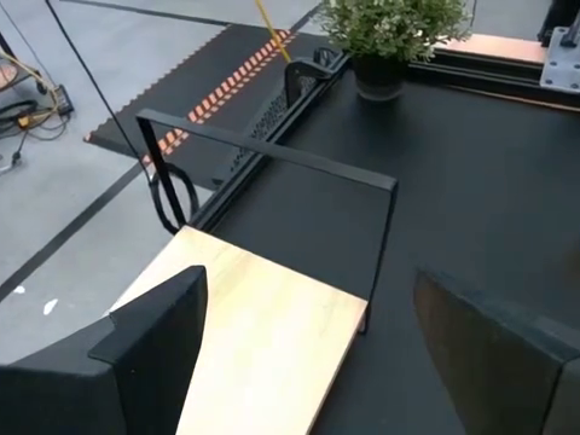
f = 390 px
Judging by eye, the light-wood shelf board at 247,326 is 31.5 centimetres from the camera.
Checking pixel 407,309 against pixel 231,105, the farther from the camera turns out to be pixel 231,105.
Pixel 51,62 has a depth from the camera of 279.2 centimetres.
For pixel 453,164 versus pixel 531,237, closer to the camera is pixel 531,237.
